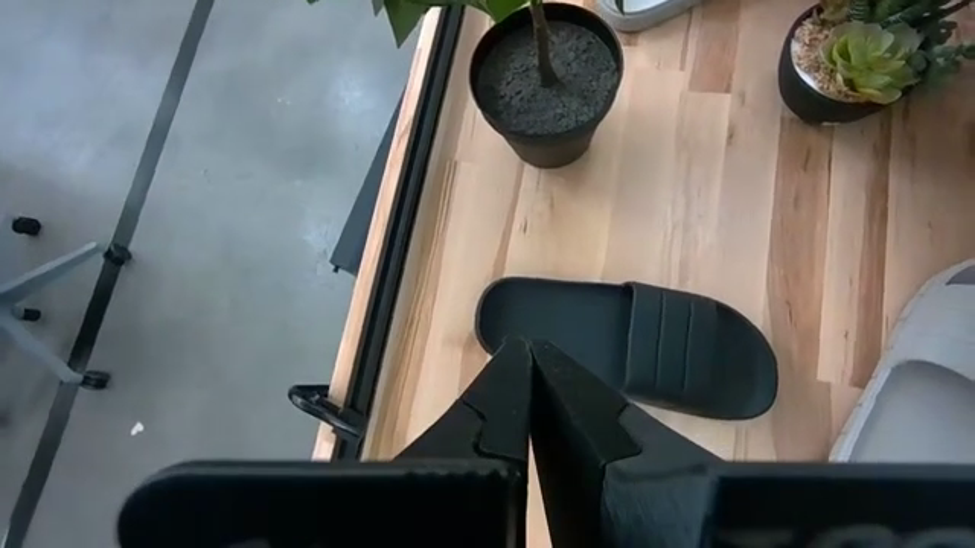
### I need the distance between the fingertips and the grey slide at (911, 417). (Unit: cm)
37.3 cm

